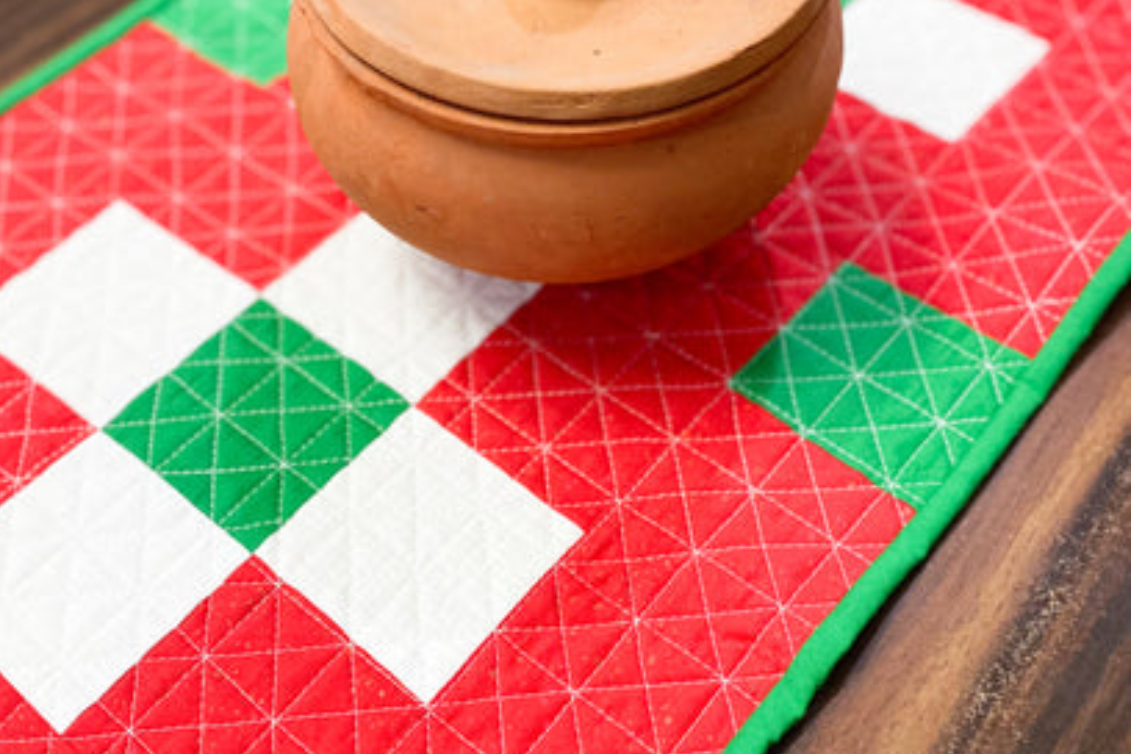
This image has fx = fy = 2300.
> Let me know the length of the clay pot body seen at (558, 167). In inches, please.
5.6
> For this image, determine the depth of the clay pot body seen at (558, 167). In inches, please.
25.8
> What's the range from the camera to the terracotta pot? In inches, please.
26.1
